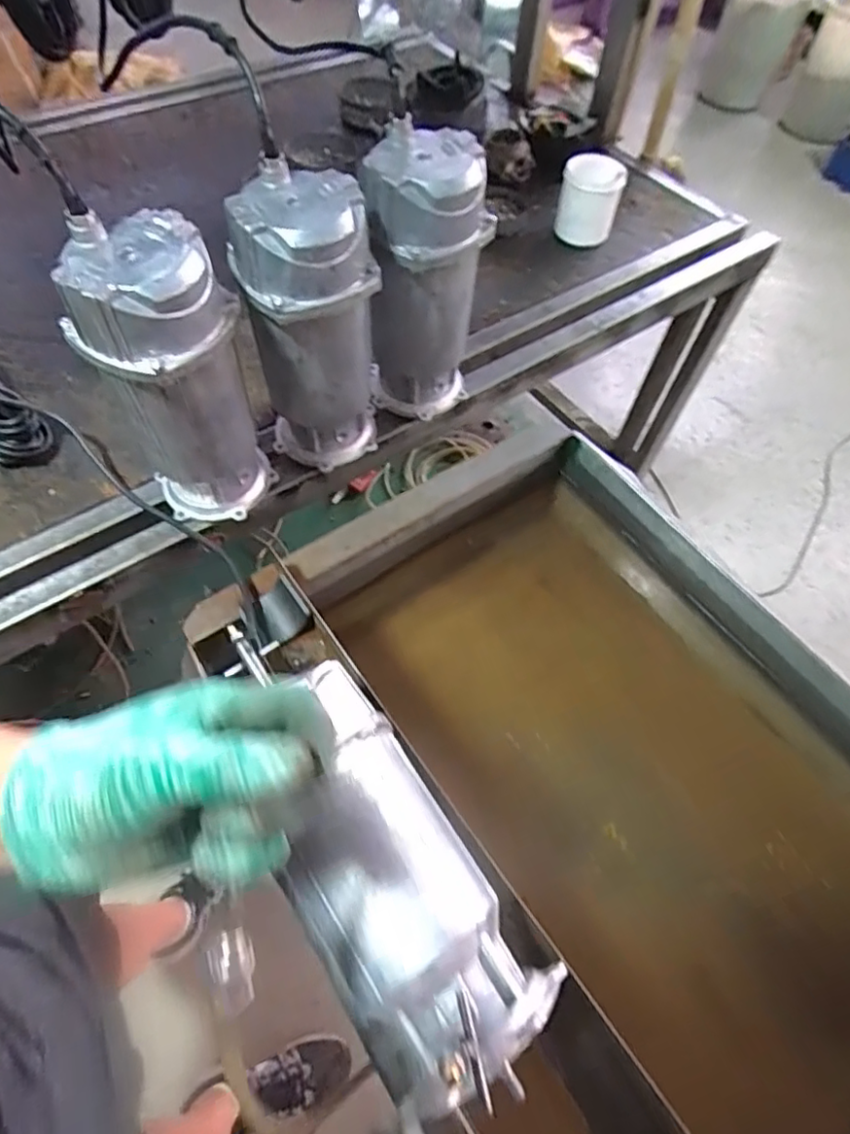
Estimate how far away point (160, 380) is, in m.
0.548
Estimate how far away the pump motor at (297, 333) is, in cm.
65.5
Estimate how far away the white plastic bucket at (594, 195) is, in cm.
98.7
